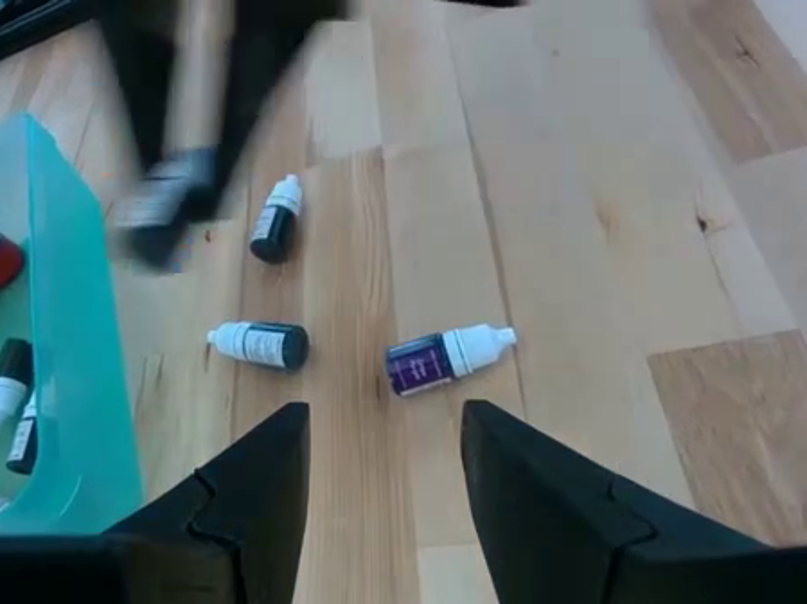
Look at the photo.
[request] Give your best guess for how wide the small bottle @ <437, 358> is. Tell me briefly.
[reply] It measures about 1.6 cm.
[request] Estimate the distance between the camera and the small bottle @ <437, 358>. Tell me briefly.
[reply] Depth: 21.4 cm.
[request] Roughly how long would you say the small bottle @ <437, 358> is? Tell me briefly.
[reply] Somewhere around 4.9 cm.
